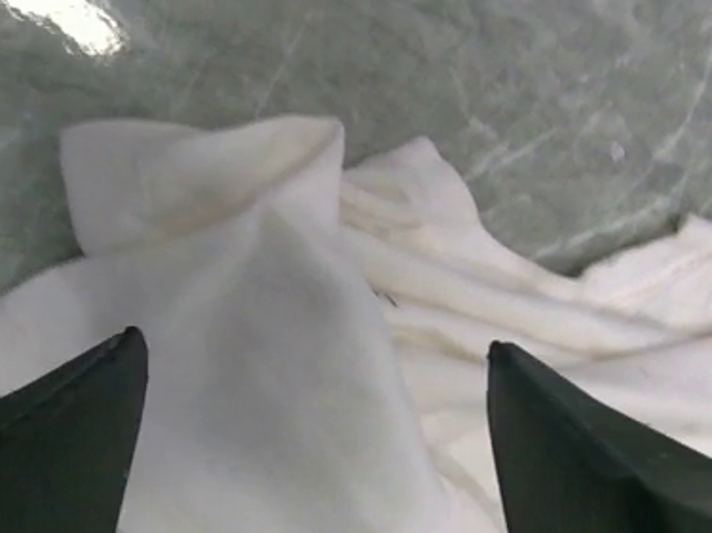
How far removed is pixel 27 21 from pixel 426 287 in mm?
161

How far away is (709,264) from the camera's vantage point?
0.34m

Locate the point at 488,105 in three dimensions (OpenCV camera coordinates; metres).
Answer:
(0.049, -0.060, 0.276)

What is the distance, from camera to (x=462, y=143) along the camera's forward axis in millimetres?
276

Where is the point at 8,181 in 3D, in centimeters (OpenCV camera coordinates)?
(-10.2, -2.5, 21.6)

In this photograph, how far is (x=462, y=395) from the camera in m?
0.29

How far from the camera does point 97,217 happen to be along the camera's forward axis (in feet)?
0.72

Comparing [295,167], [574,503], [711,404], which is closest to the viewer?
[574,503]

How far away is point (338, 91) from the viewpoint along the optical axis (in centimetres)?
25.1

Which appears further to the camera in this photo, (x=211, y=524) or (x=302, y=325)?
(x=211, y=524)

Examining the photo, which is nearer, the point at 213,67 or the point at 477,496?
the point at 213,67

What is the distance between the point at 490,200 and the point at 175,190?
127mm

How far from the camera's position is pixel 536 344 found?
1.006 ft

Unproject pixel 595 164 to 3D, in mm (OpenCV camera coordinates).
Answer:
(97, -42, 304)

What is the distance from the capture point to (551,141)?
0.958ft

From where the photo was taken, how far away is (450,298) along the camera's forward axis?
0.948 feet

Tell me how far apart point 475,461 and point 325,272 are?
122 millimetres

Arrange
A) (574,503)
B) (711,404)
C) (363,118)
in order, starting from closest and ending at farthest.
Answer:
(574,503)
(363,118)
(711,404)

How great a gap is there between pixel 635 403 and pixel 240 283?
0.19 m

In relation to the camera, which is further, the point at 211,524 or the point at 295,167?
the point at 211,524

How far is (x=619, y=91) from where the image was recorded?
11.80 inches

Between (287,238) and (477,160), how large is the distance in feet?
0.31

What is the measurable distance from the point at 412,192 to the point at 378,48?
5.2 cm
